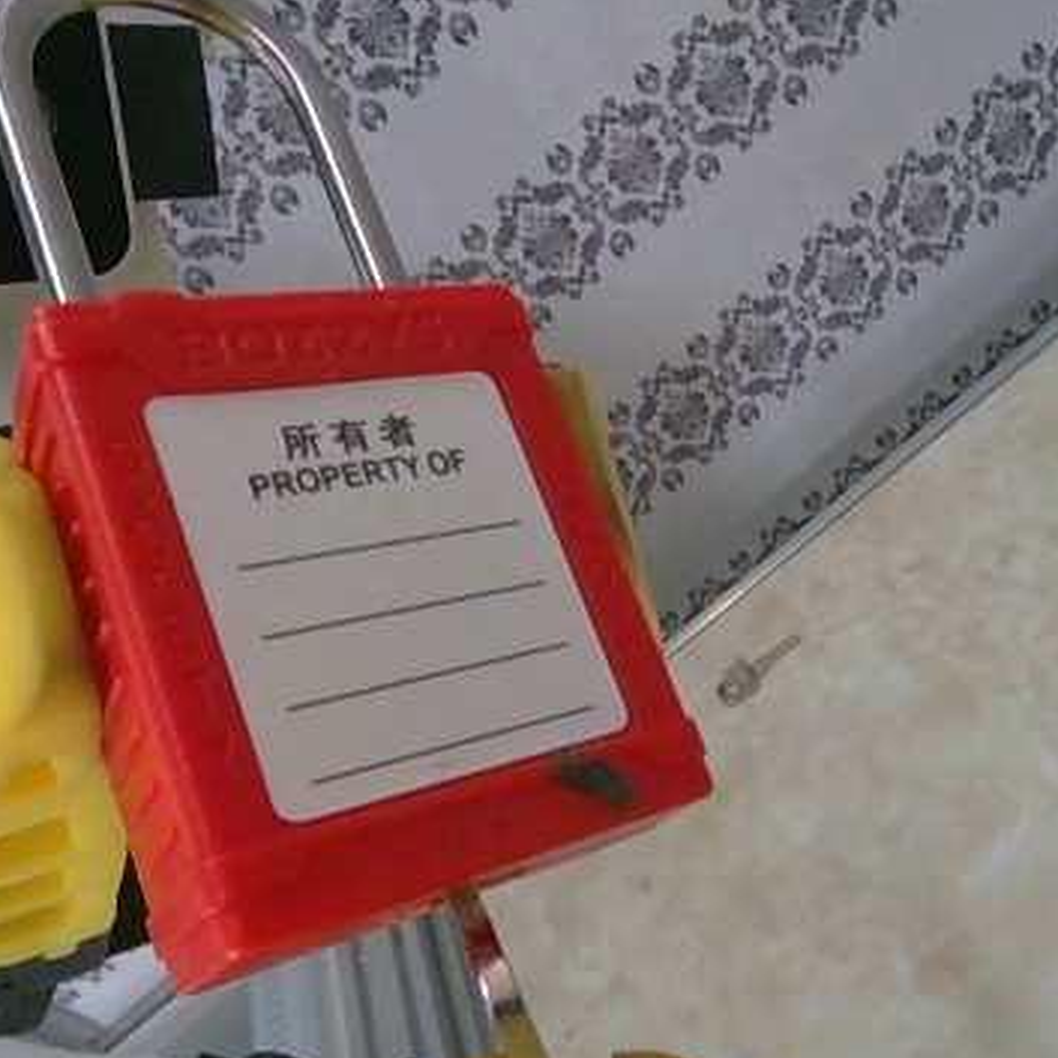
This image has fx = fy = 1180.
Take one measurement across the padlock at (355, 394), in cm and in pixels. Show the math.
True span ≈ 3.8 cm
Opposite edges: (51, 502), (532, 333)
Span in the image = sqrt((532 - 51)^2 + (502 - 333)^2) = 510 px
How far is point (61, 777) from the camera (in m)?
0.086
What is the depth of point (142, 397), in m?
0.076
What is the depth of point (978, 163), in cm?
66.7
